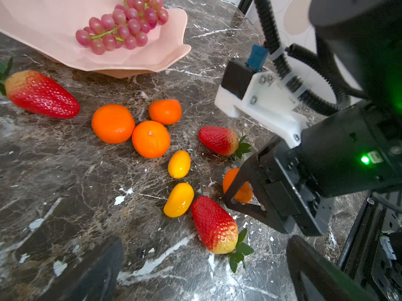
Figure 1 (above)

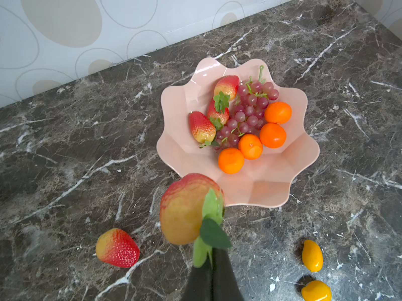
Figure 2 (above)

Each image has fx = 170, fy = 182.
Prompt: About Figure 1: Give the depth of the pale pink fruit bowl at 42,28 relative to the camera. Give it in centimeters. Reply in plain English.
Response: The pale pink fruit bowl at 42,28 appears at a camera distance of 22.1 cm.

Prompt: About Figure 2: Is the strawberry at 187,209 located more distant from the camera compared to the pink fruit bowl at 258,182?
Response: no

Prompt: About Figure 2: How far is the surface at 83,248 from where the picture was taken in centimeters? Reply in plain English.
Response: The surface at 83,248 lies at roughly 26.7 cm from the camera.

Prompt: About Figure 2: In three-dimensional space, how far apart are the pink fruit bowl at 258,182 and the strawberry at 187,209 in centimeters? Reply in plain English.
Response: The strawberry at 187,209 lies at a distance from the pink fruit bowl at 258,182 of about 20.3 cm.

